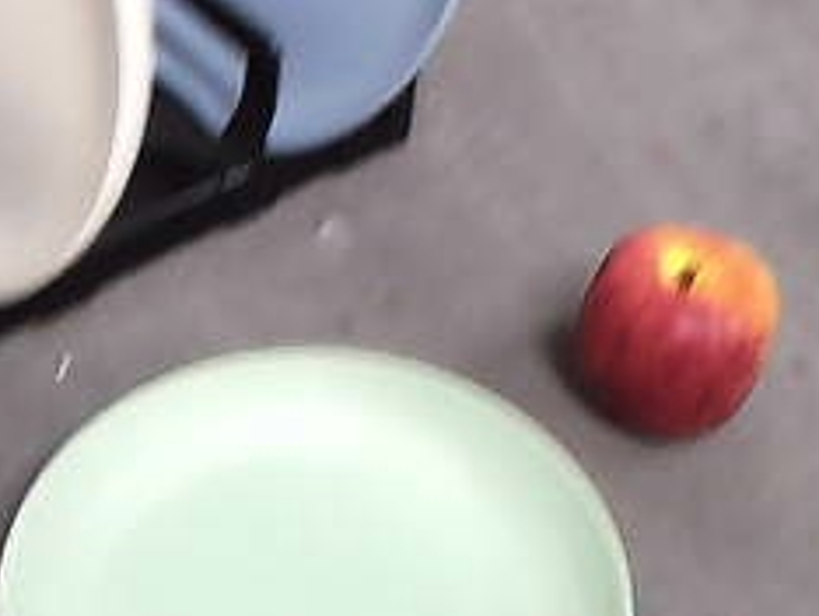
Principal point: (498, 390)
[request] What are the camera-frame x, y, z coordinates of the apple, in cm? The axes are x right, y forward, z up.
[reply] 6.2, 55.4, 2.8
